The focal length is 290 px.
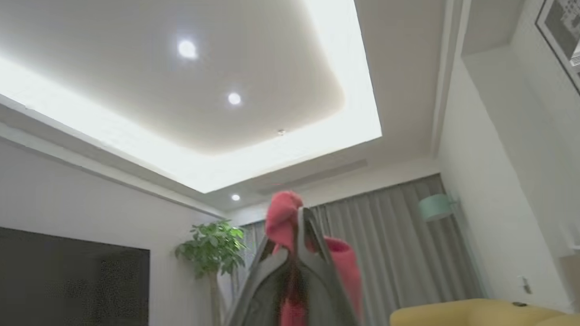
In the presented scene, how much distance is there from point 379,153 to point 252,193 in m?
1.68

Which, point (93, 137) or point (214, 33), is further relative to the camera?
point (93, 137)

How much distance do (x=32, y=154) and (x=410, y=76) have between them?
116.63 inches

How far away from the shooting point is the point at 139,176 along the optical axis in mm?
2979

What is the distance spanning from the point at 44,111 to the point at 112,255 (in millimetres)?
1214

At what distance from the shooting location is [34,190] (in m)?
2.10

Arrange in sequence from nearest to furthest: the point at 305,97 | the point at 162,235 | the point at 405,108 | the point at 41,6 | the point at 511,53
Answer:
1. the point at 41,6
2. the point at 511,53
3. the point at 305,97
4. the point at 405,108
5. the point at 162,235

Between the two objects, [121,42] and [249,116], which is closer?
[121,42]

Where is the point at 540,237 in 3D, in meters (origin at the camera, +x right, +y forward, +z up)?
(1.265, 1.409, -0.374)

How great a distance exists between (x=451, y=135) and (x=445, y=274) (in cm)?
157.7

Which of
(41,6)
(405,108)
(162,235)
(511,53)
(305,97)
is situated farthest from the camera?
(162,235)

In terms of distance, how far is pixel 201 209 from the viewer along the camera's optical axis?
148.15 inches

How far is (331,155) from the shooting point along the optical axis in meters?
3.29

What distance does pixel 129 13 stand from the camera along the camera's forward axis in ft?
5.40

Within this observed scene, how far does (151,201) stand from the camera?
3.10m

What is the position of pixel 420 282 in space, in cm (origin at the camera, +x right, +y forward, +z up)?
(147.6, 315.5, -134.1)

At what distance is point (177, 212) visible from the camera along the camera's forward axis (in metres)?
3.41

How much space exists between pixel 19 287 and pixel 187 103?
5.379ft

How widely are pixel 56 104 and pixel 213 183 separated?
1618 millimetres

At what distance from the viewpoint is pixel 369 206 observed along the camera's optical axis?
12.141 feet

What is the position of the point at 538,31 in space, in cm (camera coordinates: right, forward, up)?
(122.2, 145.4, 64.7)

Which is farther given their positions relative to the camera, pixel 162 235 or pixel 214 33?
pixel 162 235

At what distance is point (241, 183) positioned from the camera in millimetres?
3572
